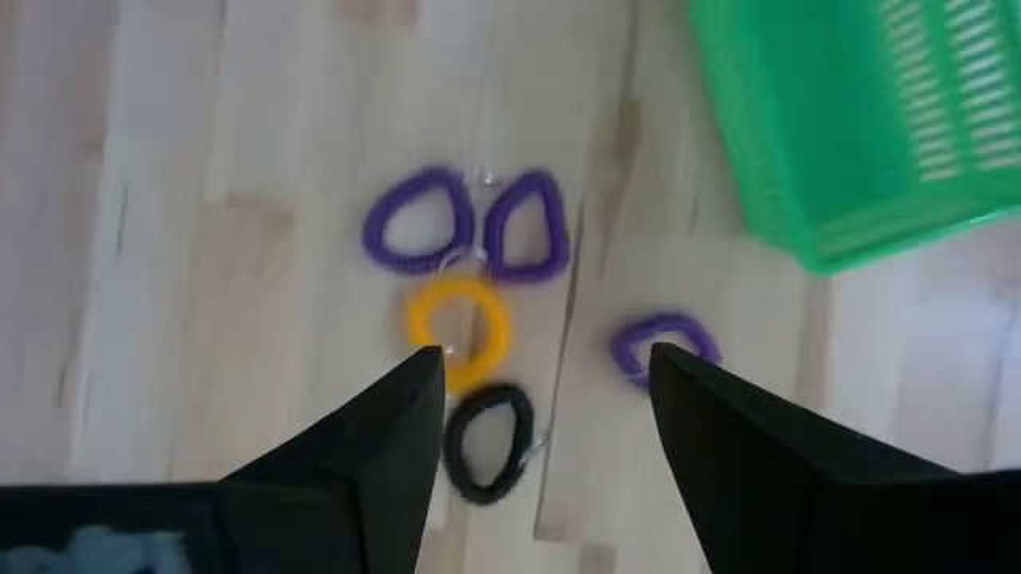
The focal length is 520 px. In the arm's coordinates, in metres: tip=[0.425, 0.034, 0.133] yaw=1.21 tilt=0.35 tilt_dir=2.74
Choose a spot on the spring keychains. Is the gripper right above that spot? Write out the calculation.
Spring keychains: at (463, 326)
Going straight down, the gripper lands at: (525, 319)
Offset right in the picture ~ -0.029 m
Offset up in the picture ~ -0.003 m
Picture right, in the arm's axes = (cos(yaw), sin(yaw)) = (cos(1.21), sin(1.21)) = (0.353, 0.936)
Picture up, in the arm's axes = (-sin(yaw), cos(yaw)) = (-0.936, 0.353)
Move = offset right * picture right + offset up * picture up = -0.029 * (0.353, 0.936) + (-0.003) * (-0.936, 0.353) = (-0.007, -0.028) m
Target = tip + move = (0.425, 0.034) + (-0.007, -0.028) = (0.418, 0.006) m
Length of the move = sqrt((-0.007)**2 + (-0.028)**2) = 0.029 m
Lined up (within 0.02 m)? 0.029 >= 0.02, so no
